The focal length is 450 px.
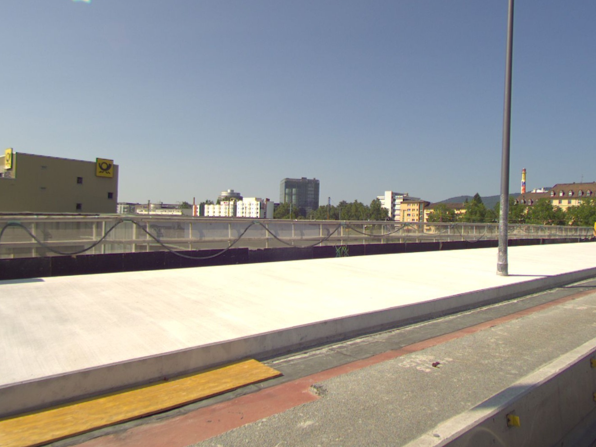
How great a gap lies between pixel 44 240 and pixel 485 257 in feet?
42.8

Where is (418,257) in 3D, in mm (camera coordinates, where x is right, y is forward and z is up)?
(3769, 14112, -1037)

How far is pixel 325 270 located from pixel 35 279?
19.6 ft

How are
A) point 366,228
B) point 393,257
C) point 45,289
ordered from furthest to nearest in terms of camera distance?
point 366,228 > point 393,257 > point 45,289

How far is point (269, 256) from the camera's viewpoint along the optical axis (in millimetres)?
12895

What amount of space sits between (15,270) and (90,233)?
1.55 meters

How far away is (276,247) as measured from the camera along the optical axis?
13040mm

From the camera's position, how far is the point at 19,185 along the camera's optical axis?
78.0 meters

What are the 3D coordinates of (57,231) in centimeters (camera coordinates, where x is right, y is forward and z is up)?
(-495, 910, -17)

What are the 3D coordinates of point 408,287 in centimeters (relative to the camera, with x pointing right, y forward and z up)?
(212, 861, -117)

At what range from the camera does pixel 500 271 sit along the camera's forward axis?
36.2 ft

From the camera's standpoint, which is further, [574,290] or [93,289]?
[574,290]

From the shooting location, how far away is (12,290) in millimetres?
6926

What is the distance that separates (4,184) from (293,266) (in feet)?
273

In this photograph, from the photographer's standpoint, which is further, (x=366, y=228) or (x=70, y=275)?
(x=366, y=228)

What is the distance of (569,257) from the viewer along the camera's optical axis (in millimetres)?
16198

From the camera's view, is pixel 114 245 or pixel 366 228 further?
pixel 366 228

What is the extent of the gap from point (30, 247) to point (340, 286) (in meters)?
6.17

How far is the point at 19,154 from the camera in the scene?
77959mm

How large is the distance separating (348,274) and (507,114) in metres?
5.47

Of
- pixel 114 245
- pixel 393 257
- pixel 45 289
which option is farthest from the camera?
pixel 393 257

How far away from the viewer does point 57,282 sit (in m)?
7.78

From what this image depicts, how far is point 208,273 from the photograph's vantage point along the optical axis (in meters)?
9.44
